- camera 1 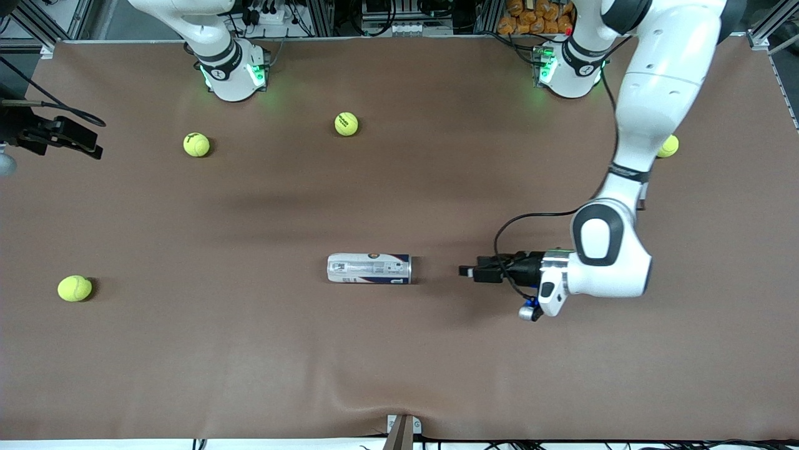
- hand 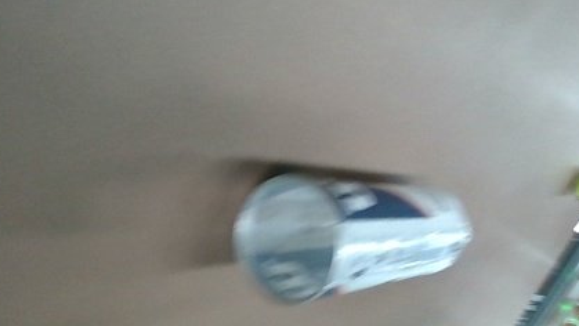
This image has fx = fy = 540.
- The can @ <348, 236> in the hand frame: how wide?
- 0.071 m
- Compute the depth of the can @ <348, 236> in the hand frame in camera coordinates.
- 0.301 m
